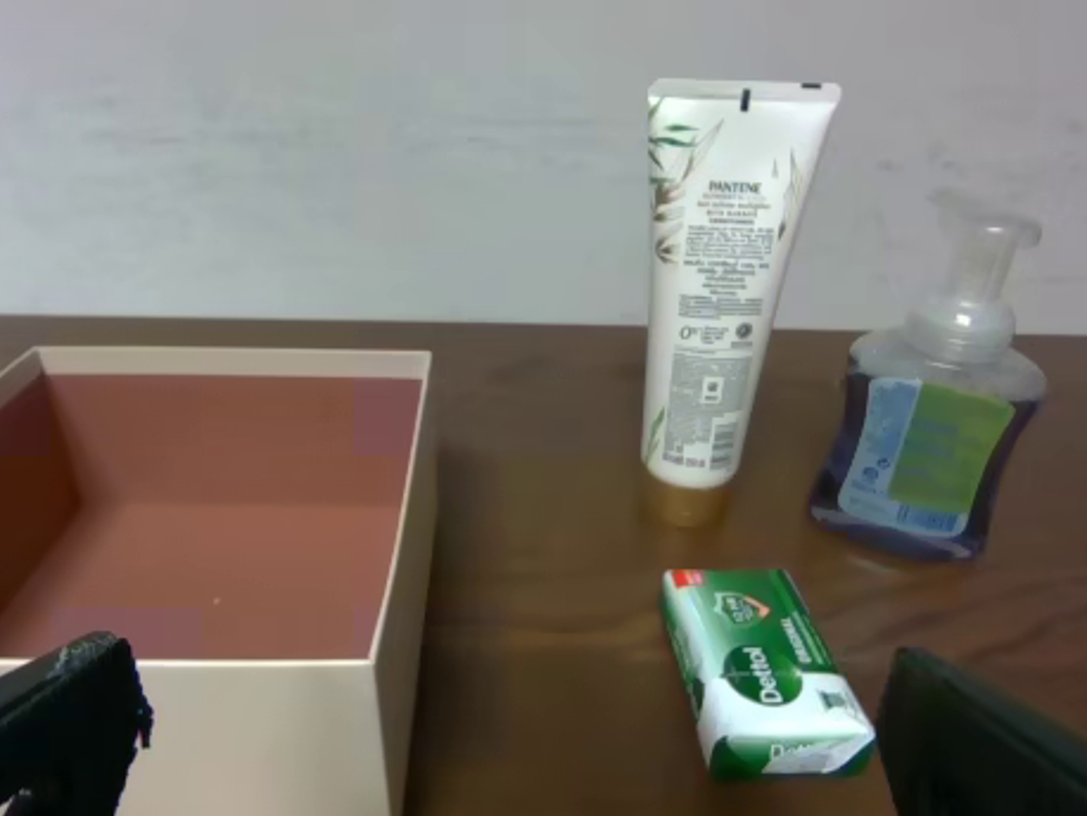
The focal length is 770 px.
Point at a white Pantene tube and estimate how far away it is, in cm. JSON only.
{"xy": [734, 131], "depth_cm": 31.5}
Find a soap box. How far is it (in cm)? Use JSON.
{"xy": [782, 722], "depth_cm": 26.2}
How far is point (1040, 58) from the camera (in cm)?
52.6
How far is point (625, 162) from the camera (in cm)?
56.5
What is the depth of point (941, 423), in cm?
33.9
